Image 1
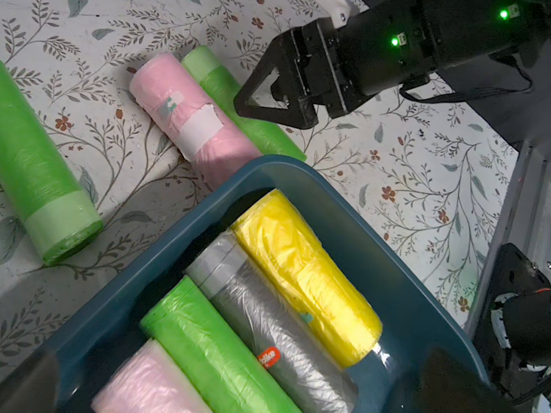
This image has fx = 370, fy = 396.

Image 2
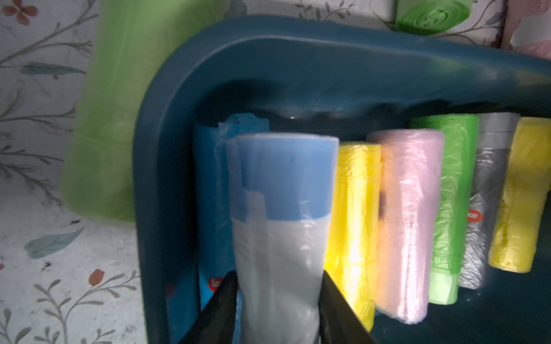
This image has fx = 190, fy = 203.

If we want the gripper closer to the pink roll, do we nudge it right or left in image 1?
left
